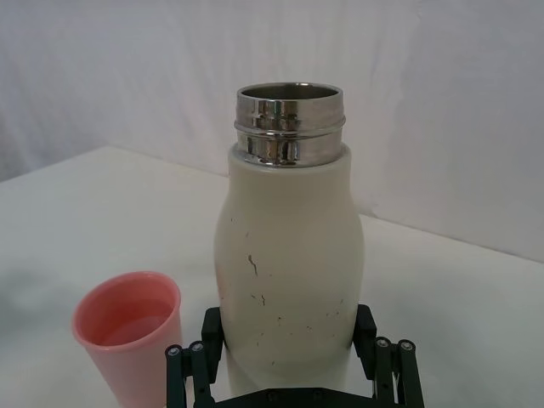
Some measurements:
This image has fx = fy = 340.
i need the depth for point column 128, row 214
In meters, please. 0.490 m
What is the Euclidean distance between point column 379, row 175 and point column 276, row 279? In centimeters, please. 34.7 cm
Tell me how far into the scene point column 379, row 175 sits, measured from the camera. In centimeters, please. 43.4 cm
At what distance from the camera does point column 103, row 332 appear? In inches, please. 9.1 in
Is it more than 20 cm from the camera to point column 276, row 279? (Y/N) N
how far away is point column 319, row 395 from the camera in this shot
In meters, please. 0.121 m
